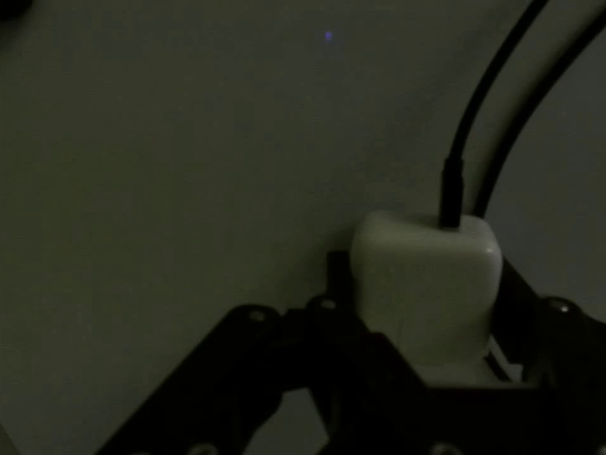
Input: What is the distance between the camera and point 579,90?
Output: Looks like 5.5 inches.
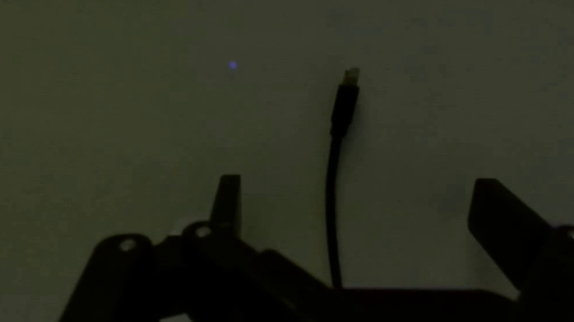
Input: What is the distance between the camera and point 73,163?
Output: Looks like 6.7 inches.
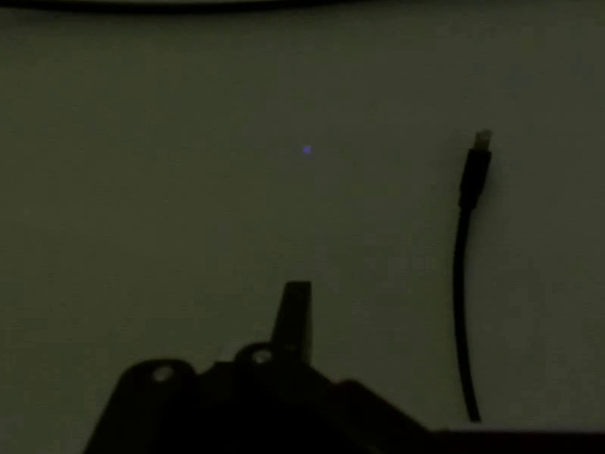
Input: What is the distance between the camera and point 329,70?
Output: Looks like 7.4 inches.
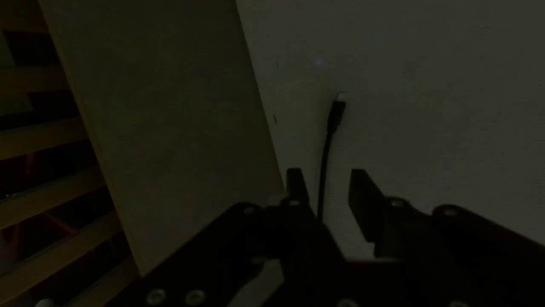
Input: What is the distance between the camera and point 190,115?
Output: Looks like 9.4 inches.
